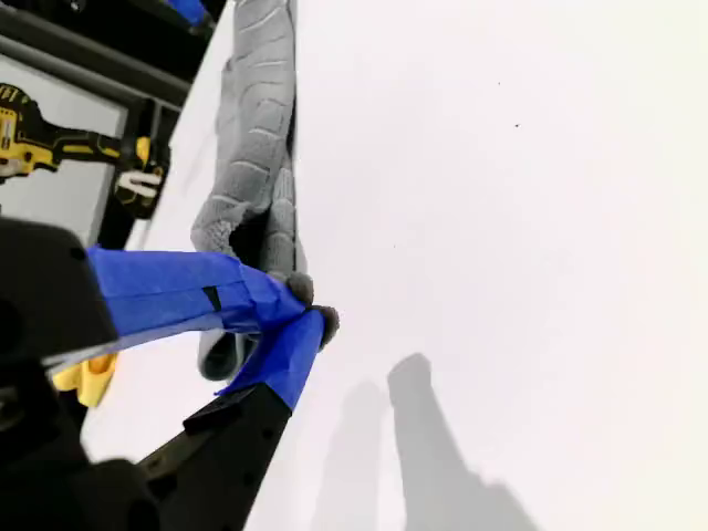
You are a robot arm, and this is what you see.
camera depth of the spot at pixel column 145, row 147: 61.7 cm
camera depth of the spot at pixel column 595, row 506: 9.8 cm
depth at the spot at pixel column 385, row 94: 20.5 cm
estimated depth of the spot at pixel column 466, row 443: 12.8 cm
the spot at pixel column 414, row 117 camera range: 18.3 cm
